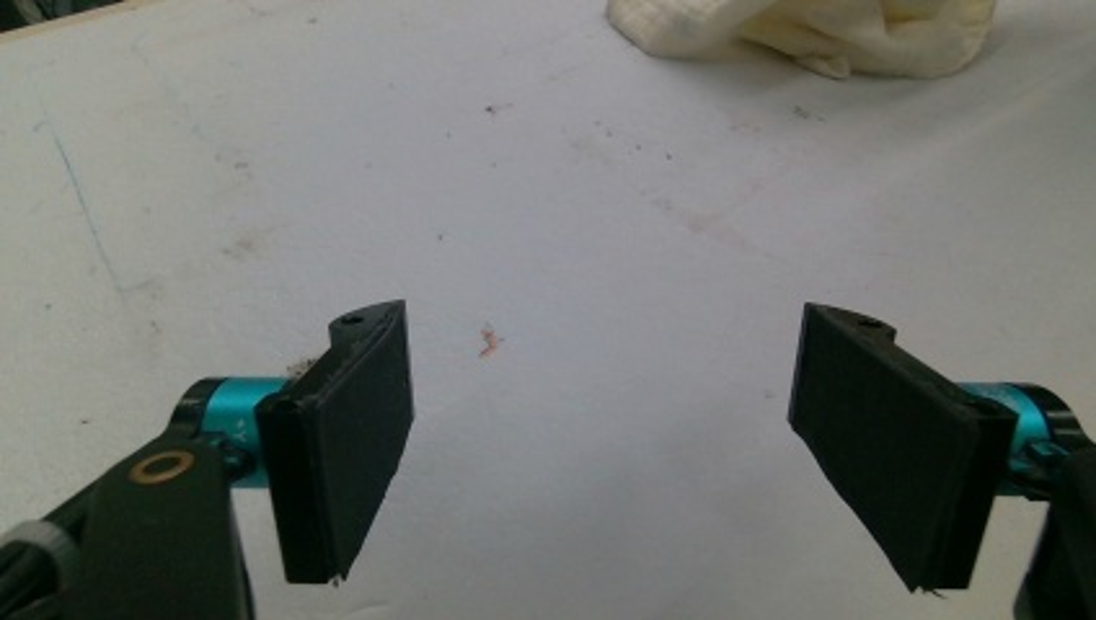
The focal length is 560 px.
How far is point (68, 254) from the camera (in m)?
0.211
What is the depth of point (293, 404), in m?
0.069
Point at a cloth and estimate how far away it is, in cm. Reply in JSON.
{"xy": [885, 37], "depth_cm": 28.2}
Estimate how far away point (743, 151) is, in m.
0.252
